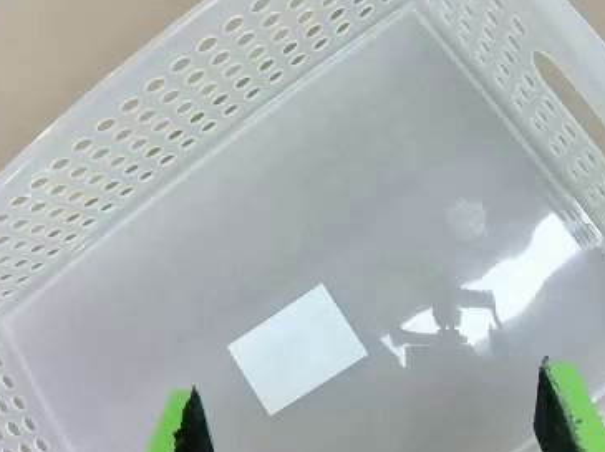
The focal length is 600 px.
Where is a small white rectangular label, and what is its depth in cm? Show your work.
Pixel: (297, 355)
Edges: (274, 315), (319, 384)
Apparent span = √((319 − 274)² + (384 − 315)²) = 82 px
True span ≈ 3.5 cm
Distance = focal length × true span ÷ apparent span = 600 × 3.5 ÷ 82 = 25.6 cm
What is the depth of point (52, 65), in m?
0.286
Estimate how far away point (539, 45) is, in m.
0.185
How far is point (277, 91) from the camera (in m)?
0.261
